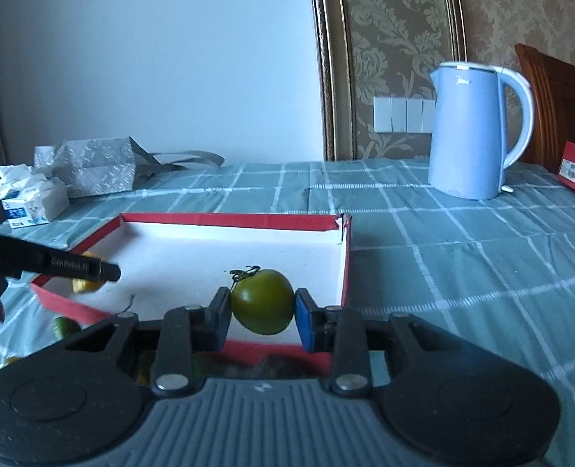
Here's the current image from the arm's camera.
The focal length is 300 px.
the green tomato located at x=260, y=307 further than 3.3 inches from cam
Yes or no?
Yes
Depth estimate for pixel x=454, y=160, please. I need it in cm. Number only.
46.5
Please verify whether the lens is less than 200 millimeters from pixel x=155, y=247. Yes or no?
No
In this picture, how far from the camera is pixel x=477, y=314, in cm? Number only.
23.5
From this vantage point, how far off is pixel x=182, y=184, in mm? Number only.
602
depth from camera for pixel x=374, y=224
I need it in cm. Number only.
40.7
